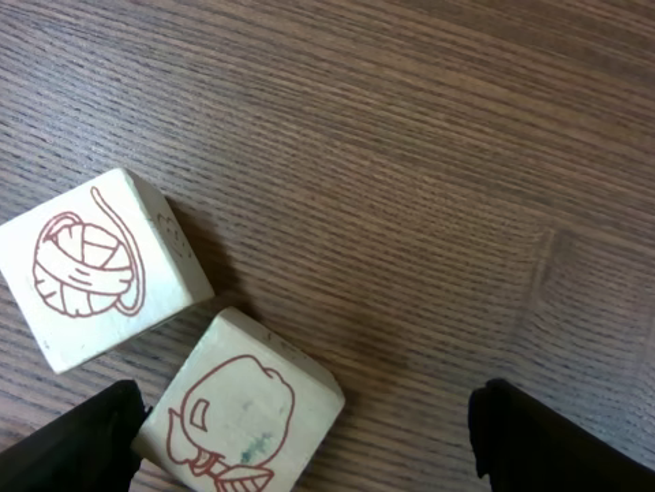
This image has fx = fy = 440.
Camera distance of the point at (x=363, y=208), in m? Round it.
0.12 meters

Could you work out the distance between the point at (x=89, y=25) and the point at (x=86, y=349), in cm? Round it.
9 centimeters

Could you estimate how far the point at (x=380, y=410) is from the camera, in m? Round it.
0.12 meters

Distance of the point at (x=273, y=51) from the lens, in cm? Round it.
12 centimeters

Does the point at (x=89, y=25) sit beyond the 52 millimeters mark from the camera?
Yes

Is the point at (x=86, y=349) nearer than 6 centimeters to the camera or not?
No

